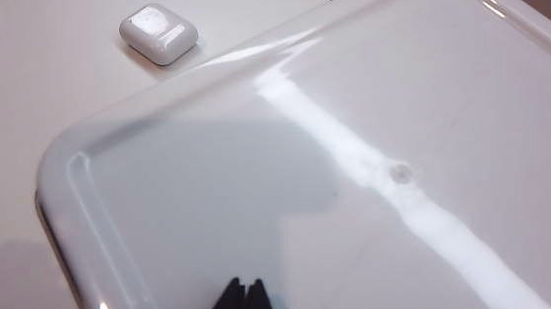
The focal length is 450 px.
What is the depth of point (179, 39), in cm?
35.2
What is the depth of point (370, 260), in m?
0.110
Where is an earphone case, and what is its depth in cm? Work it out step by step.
Location: (159, 33)
Opposite edges: (132, 14), (185, 53)
Apparent span = sqrt((185 - 132)^2 + (53 - 14)^2) = 66 px
Actual span: about 5.2 cm
Distance = focal length * actual span / apparent span = 450 * 5.2 / 66 = 35.5 cm
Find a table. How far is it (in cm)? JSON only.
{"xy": [48, 84], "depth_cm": 34.4}
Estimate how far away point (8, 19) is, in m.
0.383
